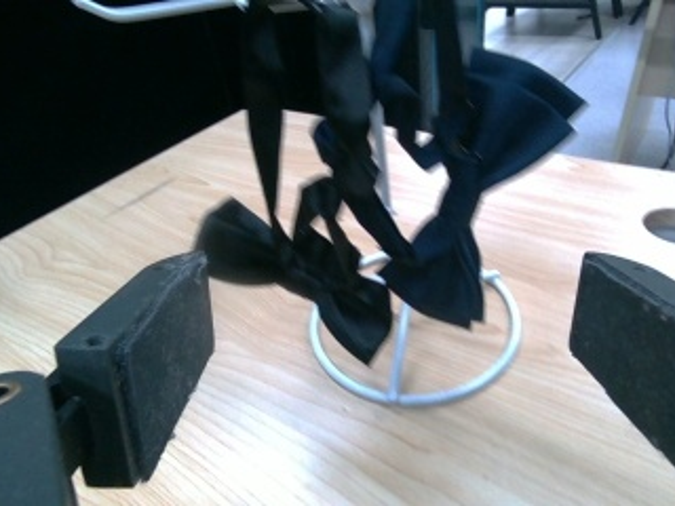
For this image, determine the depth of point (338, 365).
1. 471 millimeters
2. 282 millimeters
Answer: 2
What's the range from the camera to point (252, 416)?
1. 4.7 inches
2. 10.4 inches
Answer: 2
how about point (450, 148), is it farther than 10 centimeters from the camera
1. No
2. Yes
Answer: 2
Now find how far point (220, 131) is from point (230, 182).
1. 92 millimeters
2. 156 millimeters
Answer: 2
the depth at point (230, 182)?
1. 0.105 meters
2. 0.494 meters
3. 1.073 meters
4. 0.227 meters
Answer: 2
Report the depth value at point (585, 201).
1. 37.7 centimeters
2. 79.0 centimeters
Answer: 1
